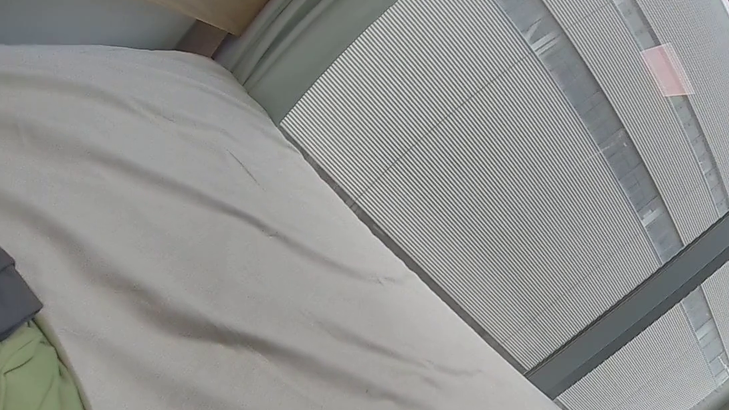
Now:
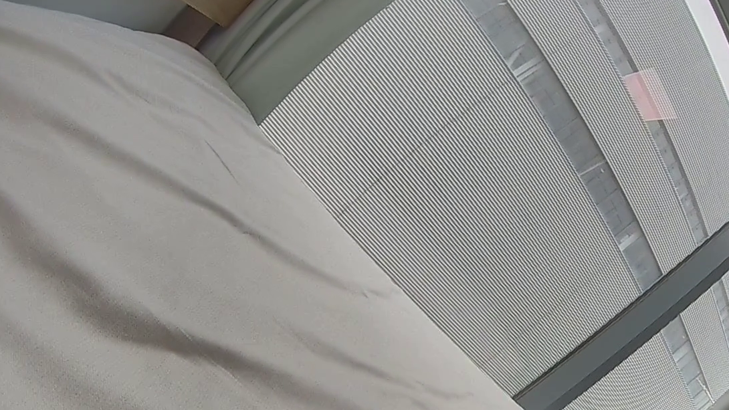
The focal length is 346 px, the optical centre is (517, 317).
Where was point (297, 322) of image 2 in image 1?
[323, 308]
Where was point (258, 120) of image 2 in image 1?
[276, 120]
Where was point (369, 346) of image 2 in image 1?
[388, 325]
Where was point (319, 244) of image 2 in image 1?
[342, 231]
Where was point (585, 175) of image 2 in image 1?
[607, 150]
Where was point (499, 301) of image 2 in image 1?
[517, 276]
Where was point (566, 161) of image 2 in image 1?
[582, 138]
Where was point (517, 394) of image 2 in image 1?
[532, 369]
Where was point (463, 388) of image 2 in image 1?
[478, 360]
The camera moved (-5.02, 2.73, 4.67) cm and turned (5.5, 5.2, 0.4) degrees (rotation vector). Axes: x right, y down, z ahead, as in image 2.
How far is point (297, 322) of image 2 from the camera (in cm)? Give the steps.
In image 1: (323, 308)
Lens distortion: too large to triangulate
Depth by eye ~ 40.1 cm
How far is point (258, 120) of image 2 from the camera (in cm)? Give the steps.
In image 1: (276, 120)
Lens distortion: too large to triangulate
Depth by eye ~ 68.6 cm
